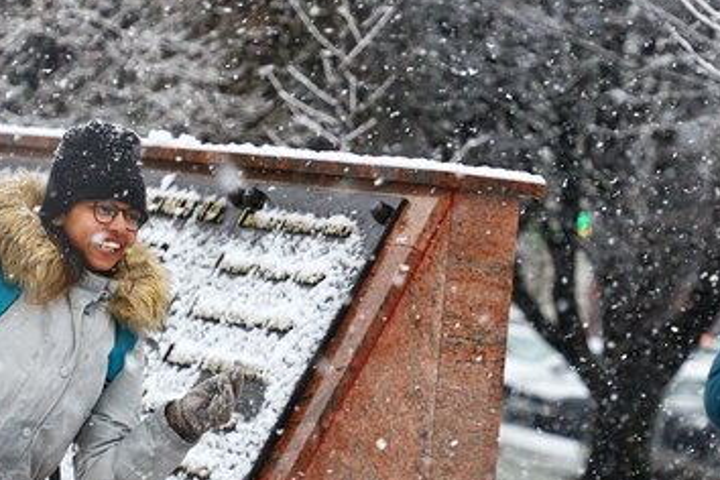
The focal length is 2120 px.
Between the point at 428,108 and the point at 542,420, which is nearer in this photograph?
the point at 428,108

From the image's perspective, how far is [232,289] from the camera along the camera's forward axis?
253 inches

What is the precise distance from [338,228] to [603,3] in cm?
1741

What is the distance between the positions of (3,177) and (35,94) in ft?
50.9

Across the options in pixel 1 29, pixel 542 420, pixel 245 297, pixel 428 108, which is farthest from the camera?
pixel 542 420

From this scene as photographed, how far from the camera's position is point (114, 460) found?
4.80 metres

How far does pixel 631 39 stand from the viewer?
22.9 m

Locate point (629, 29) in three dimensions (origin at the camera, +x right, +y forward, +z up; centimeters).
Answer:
(293, 2305, 229)

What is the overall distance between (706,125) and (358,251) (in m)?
16.5

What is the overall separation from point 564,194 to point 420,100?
216 centimetres

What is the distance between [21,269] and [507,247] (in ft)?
5.67

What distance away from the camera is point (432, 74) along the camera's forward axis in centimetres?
2329

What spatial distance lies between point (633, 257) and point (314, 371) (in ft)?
60.8

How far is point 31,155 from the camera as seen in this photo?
753 centimetres

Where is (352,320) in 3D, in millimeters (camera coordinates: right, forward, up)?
(-20, 5922, -224)

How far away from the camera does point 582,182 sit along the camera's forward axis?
78.3 feet

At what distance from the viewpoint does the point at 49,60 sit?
20.8 m

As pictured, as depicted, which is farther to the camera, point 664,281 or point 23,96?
point 664,281

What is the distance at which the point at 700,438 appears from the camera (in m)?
28.5

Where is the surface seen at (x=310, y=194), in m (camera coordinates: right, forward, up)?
(-0.15, 6.41, 0.14)

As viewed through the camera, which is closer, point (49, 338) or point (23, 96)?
point (49, 338)

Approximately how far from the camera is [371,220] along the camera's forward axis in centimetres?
609

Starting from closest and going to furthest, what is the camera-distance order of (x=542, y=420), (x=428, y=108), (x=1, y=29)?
(x=1, y=29)
(x=428, y=108)
(x=542, y=420)
